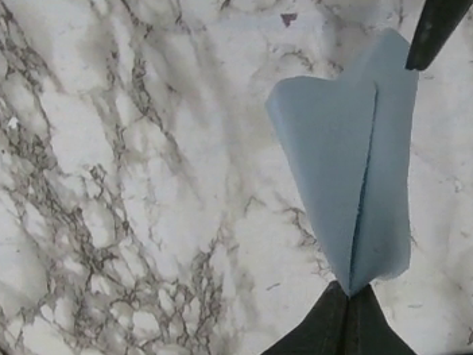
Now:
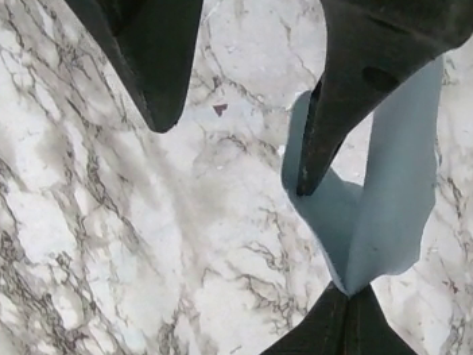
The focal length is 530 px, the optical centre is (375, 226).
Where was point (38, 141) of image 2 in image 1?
[80, 36]
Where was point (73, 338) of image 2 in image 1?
[102, 257]
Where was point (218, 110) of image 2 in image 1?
[287, 19]
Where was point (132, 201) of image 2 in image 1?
[179, 115]
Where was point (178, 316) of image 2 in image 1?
[215, 245]
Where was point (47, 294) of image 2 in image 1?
[78, 209]
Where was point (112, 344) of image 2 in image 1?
[142, 268]
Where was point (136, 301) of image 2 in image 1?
[172, 225]
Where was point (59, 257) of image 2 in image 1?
[94, 169]
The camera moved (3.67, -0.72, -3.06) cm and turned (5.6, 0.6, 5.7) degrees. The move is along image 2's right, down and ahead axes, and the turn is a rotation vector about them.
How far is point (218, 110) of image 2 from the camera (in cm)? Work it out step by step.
In image 1: (287, 19)
Lens distortion: small
With the camera's turn undone = (287, 19) rotated by (-5.6, -0.6, -5.7) degrees = (267, 86)
Disparity in x = 267 - 218 = 49 px
Pixels from centre = 267 - 375 = -108 px
Depth = (focal length * move right - pixels from centre * move ahead) / disparity = (530 * 3.67 - (-108) * (-3.06)) / 49 = (1945.1 - 330.48) / 49 = 1614.62 / 49 = 33.0 cm
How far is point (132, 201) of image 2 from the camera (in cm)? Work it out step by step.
In image 1: (179, 115)
Lens distortion: small
With the camera's turn undone = (179, 115) rotated by (-5.6, -0.6, -5.7) degrees = (168, 188)
Disparity in x = 168 - 132 = 36 px
Pixels from centre = 168 - 375 = -207 px
Depth = (focal length * move right - pixels from centre * move ahead) / disparity = (530 * 3.67 - (-207) * (-3.06)) / 36 = (1945.1 - 633.42) / 36 = 1311.68 / 36 = 36.4 cm
